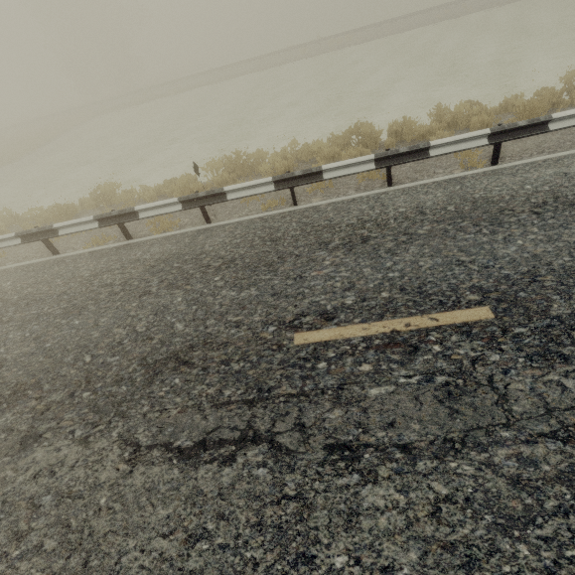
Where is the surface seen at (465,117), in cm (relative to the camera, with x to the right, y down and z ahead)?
(452, -433, 799)

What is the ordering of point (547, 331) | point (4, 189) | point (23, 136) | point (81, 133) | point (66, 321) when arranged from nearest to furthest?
point (547, 331) → point (66, 321) → point (4, 189) → point (81, 133) → point (23, 136)

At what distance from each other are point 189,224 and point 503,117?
854cm

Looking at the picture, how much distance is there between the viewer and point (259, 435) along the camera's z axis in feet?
10.2

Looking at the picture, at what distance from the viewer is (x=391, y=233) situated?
5.09 meters

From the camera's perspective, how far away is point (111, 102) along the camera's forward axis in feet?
109

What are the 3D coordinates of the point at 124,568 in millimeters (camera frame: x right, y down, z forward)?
(-1301, 2237, 2599)

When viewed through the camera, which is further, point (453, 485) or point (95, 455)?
point (95, 455)

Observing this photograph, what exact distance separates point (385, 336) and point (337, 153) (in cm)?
631

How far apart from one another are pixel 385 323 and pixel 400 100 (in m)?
13.3

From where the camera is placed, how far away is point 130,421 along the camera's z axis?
355 cm

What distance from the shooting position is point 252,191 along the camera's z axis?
6.38m

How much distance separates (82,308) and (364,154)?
7.18 m

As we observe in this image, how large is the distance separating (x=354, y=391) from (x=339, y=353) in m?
0.49

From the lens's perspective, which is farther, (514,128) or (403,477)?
(514,128)

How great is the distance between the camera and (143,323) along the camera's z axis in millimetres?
4759

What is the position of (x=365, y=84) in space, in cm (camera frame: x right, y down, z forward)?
(434, -1125, 1728)

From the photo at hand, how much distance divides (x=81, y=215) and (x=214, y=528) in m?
10.1

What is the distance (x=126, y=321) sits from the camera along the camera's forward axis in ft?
16.0

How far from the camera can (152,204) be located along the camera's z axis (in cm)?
658

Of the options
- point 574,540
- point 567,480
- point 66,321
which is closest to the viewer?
point 574,540

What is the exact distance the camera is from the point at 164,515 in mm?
2802
